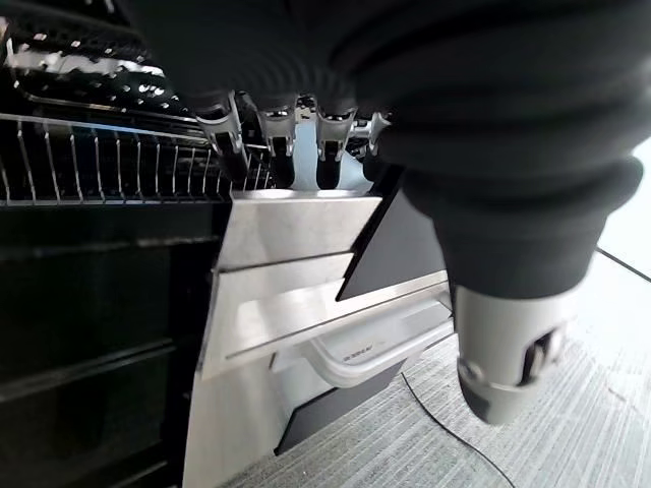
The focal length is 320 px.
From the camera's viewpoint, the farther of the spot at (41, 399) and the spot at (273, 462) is the spot at (273, 462).
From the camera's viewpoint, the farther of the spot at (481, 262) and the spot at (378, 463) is the spot at (378, 463).
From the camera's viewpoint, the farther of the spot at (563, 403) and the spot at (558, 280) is the spot at (563, 403).
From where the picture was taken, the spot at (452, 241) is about 2.9 inches away.
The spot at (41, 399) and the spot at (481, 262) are 9.0 inches apart.
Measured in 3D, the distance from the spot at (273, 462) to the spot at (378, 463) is 9.0 inches.
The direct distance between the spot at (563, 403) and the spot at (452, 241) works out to 50.8 inches.
